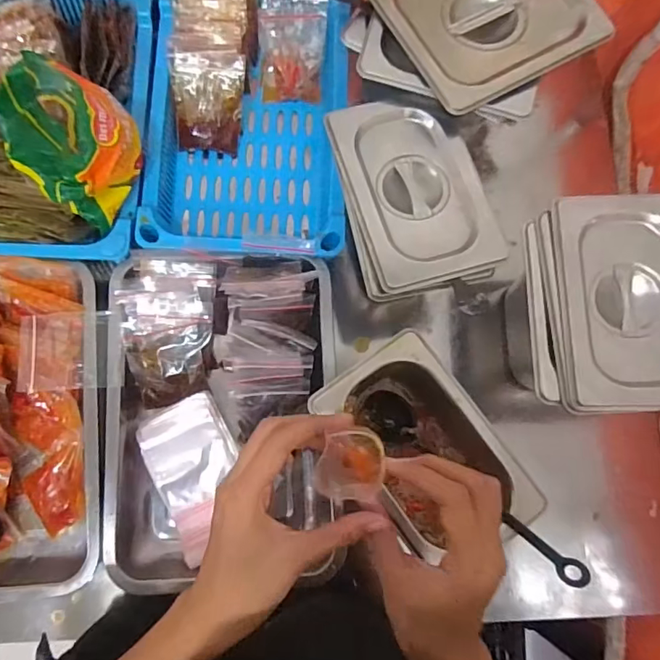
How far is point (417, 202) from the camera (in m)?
0.420
